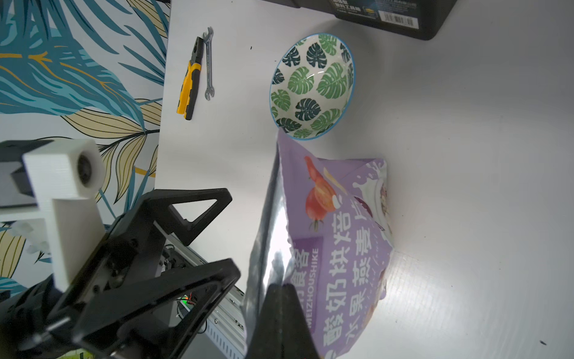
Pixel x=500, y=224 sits 8.2 inches from the camera.
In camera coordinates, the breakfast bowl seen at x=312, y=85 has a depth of 12.1 inches.
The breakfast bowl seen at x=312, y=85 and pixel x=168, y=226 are 10.2 inches apart.
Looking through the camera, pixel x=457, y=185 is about 8.9 inches away.
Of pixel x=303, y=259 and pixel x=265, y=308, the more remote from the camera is pixel x=303, y=259.
